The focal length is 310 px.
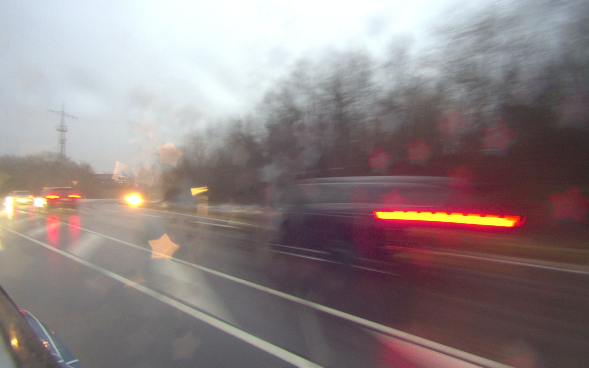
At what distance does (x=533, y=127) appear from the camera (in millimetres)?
12283

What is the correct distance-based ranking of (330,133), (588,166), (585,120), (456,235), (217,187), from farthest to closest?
1. (217,187)
2. (330,133)
3. (585,120)
4. (588,166)
5. (456,235)

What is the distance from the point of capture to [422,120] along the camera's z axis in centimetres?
1355

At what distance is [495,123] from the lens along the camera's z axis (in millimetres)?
11313

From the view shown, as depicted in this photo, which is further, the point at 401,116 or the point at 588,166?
the point at 401,116

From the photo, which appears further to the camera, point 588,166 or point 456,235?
point 588,166

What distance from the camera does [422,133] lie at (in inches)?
533

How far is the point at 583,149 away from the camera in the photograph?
12.0 m

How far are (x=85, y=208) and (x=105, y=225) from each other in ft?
29.6

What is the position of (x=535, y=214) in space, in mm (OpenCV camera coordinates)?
(2708, 342, 3378)

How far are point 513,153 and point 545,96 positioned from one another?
306cm

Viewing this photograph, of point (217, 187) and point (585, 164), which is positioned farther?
point (217, 187)

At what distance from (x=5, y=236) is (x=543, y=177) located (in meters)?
18.8

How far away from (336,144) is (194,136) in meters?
18.7

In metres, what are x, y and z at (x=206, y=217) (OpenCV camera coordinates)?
(-4.12, 1.68, 15.11)

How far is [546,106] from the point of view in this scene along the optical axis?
39.7ft

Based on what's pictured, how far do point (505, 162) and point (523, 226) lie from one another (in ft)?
35.0

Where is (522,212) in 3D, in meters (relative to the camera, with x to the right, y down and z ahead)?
(2.61, 0.32, 3.44)

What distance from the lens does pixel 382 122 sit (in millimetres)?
15993

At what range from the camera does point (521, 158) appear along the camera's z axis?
1266cm

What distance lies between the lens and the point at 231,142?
26.2 m

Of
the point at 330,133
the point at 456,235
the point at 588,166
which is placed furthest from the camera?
the point at 330,133

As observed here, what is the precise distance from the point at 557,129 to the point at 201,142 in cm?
2414
